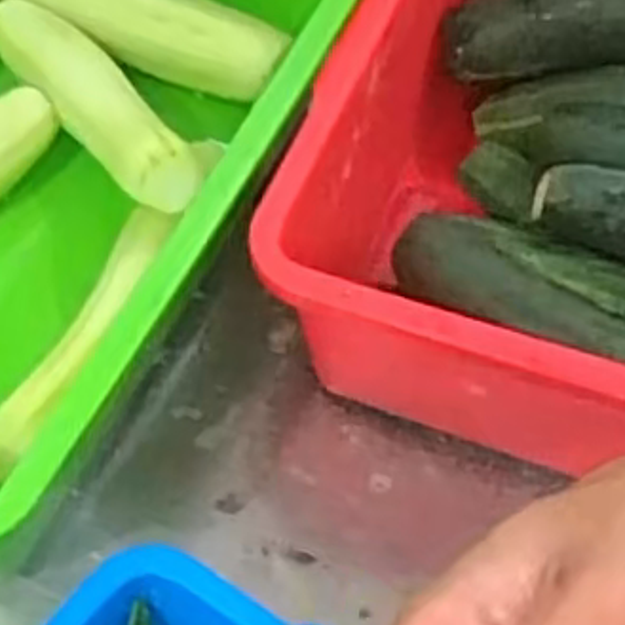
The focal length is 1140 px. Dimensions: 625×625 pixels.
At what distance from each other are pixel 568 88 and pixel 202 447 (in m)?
0.268

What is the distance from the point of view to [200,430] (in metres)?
0.559

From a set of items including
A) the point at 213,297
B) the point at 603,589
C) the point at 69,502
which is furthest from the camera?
the point at 213,297

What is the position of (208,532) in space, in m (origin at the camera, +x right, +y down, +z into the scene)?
(-0.050, 0.105, 0.535)

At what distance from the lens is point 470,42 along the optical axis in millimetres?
612

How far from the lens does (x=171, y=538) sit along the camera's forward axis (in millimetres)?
533

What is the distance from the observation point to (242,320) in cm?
59.4

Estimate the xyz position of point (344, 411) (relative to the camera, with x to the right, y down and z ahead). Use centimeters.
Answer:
(1.6, 5.0, 57.5)

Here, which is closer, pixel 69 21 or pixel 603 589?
pixel 603 589

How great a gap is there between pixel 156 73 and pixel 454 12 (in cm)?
16.8

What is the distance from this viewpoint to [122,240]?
22.76 inches

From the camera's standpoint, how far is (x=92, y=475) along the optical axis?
1.770 feet

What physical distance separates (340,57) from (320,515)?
22.0cm

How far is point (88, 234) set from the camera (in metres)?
0.586

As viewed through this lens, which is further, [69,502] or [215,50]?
[215,50]

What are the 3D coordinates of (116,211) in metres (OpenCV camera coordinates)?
(-0.101, -0.052, 0.585)

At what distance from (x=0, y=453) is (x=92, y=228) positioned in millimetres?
144

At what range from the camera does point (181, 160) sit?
0.532 meters

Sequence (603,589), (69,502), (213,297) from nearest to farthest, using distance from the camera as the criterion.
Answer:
(603,589) → (69,502) → (213,297)

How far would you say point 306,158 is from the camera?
1.729ft

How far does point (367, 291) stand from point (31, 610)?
0.711 feet

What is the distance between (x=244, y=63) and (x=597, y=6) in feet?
0.609
